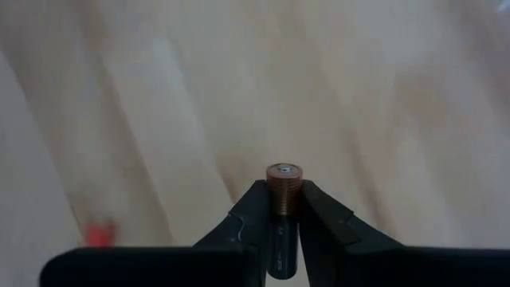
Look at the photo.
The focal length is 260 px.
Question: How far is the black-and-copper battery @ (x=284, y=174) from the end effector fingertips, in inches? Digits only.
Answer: 0.6

